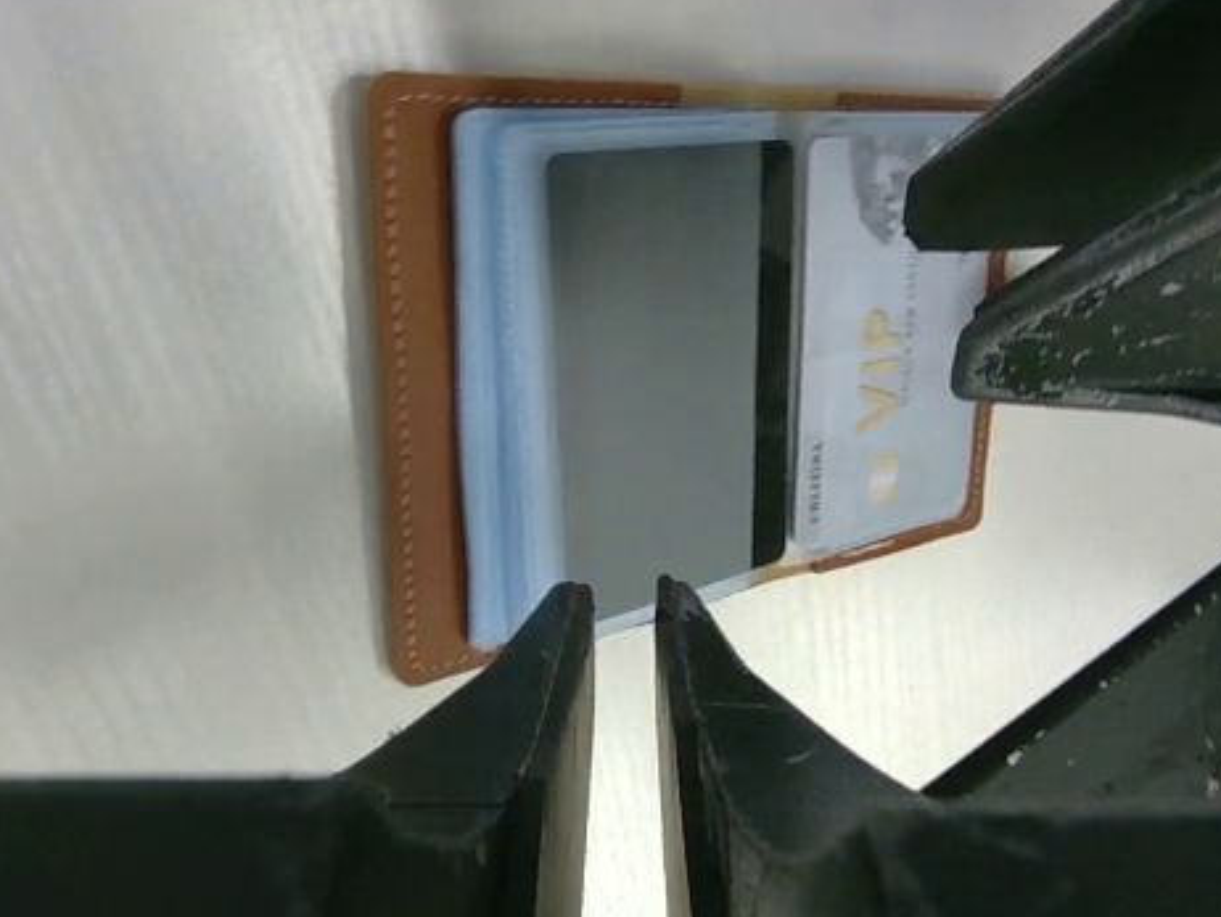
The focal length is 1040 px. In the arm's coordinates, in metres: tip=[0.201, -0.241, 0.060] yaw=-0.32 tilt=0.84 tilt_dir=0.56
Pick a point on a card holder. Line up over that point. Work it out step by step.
Card holder: at (482, 368)
Spot straight below the gripper: (494, 537)
Gap right in the picture ≈ -0.002 m
Gap up in the picture ≈ 0.031 m
Picture right, in the arm's axes = (cos(yaw), sin(yaw)) = (cos(-0.32), sin(-0.32)) = (0.949, -0.315)
Picture up, in the arm's axes = (-sin(yaw), cos(yaw)) = (0.315, 0.949)
Move = gap right × picture right + gap up × picture up = -0.002 × (0.949, -0.315) + 0.031 × (0.315, 0.949) = (0.008, 0.030) m
Target = tip + move = (0.201, -0.241) + (0.008, 0.030) = (0.209, -0.211) m
Distance to move = √(0.008² + 0.030²) = 0.031 m
Lined up to begin with (within 0.02 m)? 0.031 ≥ 0.02, so no
